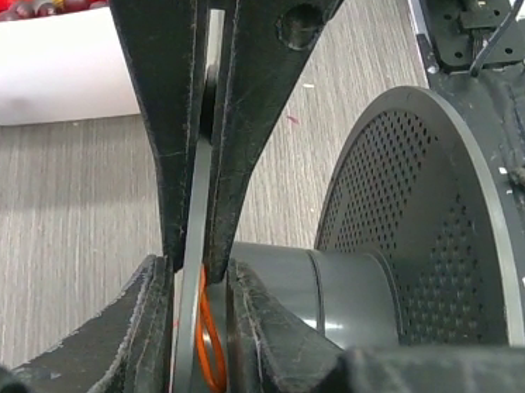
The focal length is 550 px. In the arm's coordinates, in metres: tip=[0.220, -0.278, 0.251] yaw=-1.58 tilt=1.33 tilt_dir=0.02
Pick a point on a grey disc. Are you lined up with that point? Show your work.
Grey disc: at (411, 202)
Spot straight below the gripper: (198, 272)
Offset right in the picture ≈ 0.062 m
Offset up in the picture ≈ 0.022 m
Picture right, in the arm's axes = (cos(yaw), sin(yaw)) = (cos(-1.58), sin(-1.58)) = (-0.009, -1.000)
Picture up, in the arm's axes = (-sin(yaw), cos(yaw)) = (1.000, -0.009)
Move = offset right × picture right + offset up × picture up = 0.062 × (-0.009, -1.000) + 0.022 × (1.000, -0.009) = (0.021, -0.062) m
Goal = tip + move = (0.220, -0.278) + (0.021, -0.062) = (0.241, -0.340) m
Length of the move = √(0.021² + (-0.062)²) = 0.065 m
Lined up (within 0.02 m)? 0.065 ≥ 0.02, so no
